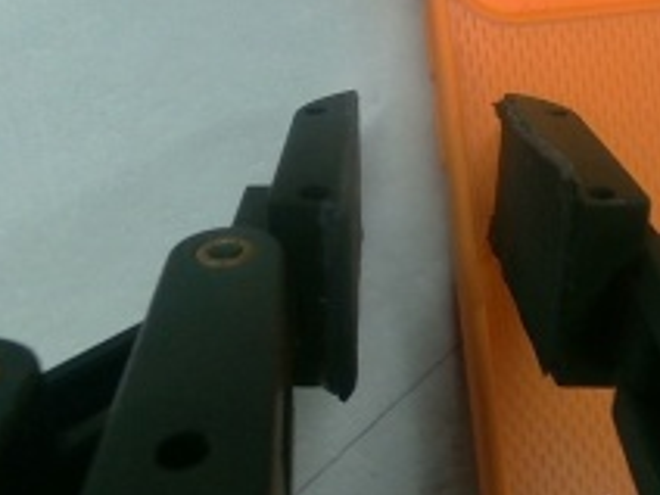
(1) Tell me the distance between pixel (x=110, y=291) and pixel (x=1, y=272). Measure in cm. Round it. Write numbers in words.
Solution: Two centimetres
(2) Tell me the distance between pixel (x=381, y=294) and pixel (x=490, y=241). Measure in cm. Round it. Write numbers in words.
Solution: Two centimetres
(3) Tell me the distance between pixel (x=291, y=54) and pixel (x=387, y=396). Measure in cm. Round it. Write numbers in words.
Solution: Six centimetres
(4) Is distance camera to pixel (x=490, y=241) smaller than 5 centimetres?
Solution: No
